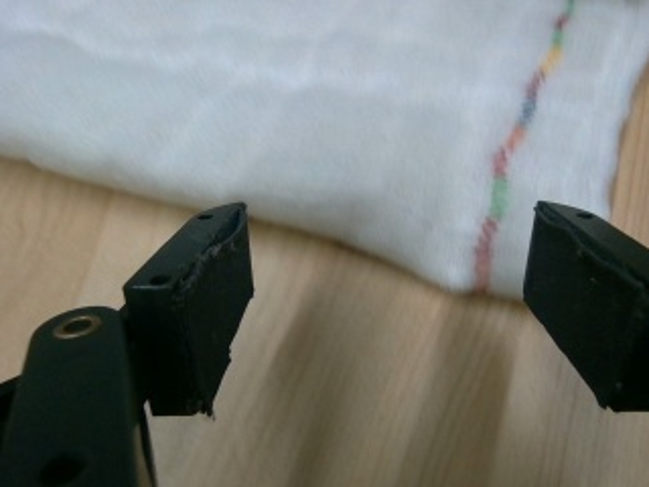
distance camera to the white cloth located at (x=317, y=112)	14.5 cm
distance camera to point (x=74, y=272)	13.3 cm
distance camera to point (x=552, y=457)	10.1 cm
